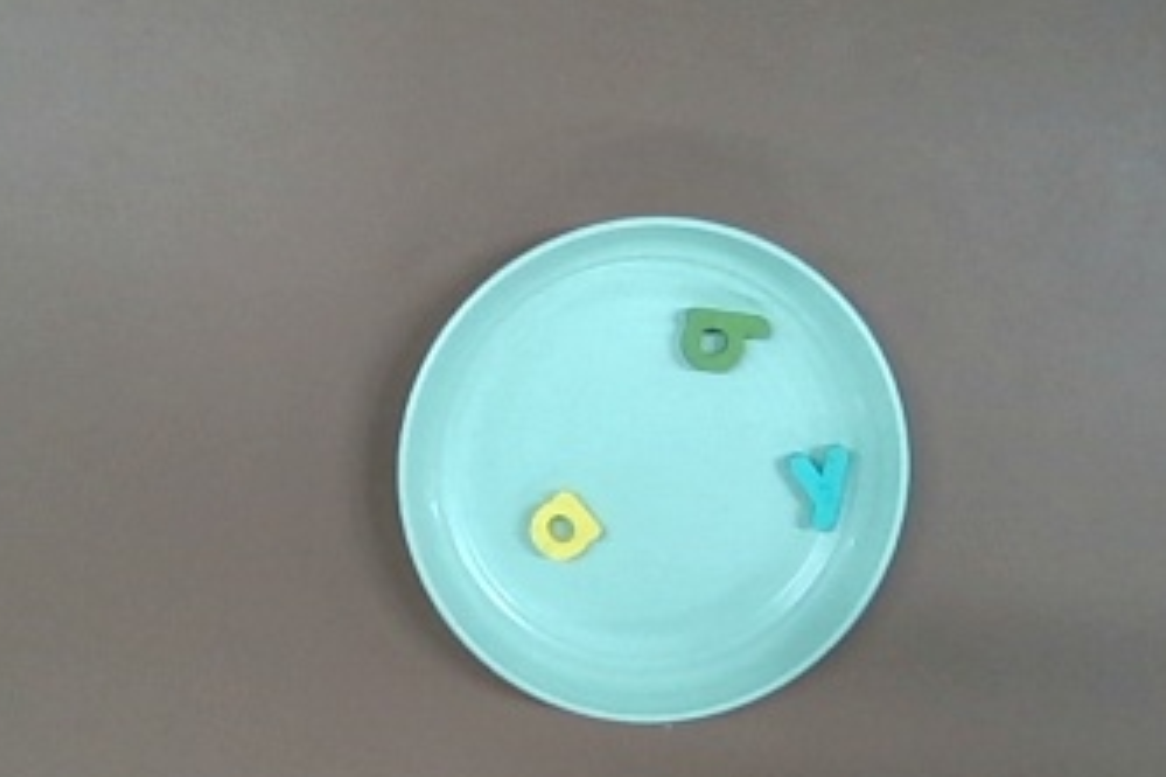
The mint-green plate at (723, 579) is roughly 20 centimeters across.
